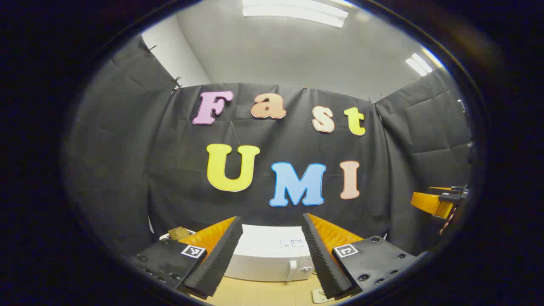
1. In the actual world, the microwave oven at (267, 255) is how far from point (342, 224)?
661 millimetres
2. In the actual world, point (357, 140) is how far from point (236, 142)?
901 millimetres
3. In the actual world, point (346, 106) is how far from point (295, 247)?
1235 millimetres
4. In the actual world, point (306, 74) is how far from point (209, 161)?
2225 millimetres
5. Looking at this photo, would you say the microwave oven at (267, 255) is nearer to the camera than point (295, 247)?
Yes
